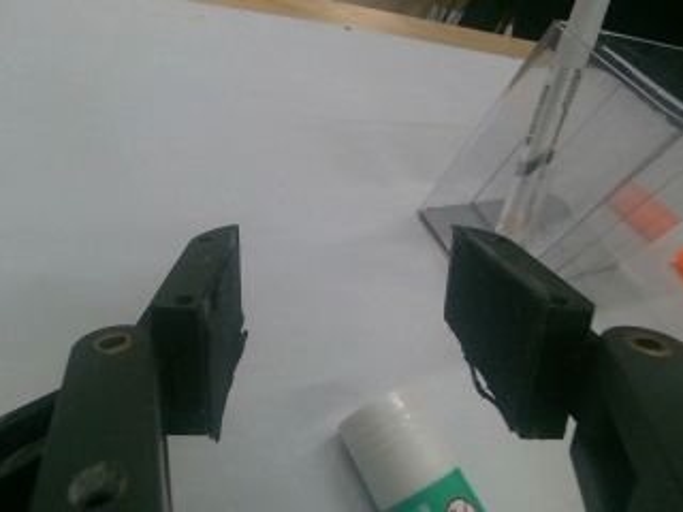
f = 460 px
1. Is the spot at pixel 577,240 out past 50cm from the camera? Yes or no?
no
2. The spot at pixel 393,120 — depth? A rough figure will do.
30cm
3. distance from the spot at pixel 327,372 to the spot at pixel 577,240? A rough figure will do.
12cm
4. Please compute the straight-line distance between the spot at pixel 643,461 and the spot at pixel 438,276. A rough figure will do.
16cm
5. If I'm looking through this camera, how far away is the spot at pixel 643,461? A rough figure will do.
6cm
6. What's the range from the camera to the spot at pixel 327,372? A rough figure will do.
16cm
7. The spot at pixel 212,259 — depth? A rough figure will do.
9cm
